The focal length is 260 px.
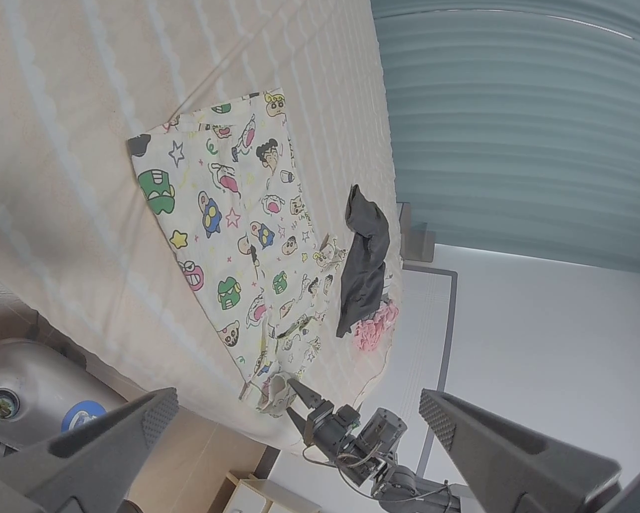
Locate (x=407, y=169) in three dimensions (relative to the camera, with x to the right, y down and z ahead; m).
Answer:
(0.626, -0.618, 1.753)

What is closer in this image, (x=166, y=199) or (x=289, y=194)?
(x=166, y=199)

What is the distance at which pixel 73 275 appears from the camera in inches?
6.96

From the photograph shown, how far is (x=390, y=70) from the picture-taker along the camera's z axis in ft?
4.220

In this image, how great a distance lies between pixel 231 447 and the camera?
104.1 centimetres

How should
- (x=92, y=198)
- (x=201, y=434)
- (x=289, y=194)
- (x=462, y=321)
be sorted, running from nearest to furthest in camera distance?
(x=92, y=198)
(x=289, y=194)
(x=201, y=434)
(x=462, y=321)

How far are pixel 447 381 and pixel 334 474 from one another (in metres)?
0.832

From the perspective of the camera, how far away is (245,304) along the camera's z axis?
0.390 metres

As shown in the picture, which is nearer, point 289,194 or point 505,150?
point 289,194

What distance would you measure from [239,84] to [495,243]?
2.191m

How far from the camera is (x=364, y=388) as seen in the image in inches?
48.42

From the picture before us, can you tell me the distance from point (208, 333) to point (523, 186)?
197.3 centimetres

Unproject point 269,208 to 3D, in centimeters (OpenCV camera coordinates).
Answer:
(-8.9, -8.4, 44.4)

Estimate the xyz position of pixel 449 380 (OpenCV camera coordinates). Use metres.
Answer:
(0.769, 0.715, 1.334)

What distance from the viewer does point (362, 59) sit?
833 mm

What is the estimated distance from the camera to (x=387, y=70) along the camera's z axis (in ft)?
4.235

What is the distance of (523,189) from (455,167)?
498 mm

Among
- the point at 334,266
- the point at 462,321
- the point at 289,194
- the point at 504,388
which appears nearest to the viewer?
the point at 289,194

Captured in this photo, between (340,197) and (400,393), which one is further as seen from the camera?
(400,393)

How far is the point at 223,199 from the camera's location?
1.058ft

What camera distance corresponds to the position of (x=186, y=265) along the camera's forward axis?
27.4 centimetres

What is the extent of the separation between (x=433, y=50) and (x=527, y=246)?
157.0cm

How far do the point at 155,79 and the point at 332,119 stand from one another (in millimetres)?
503
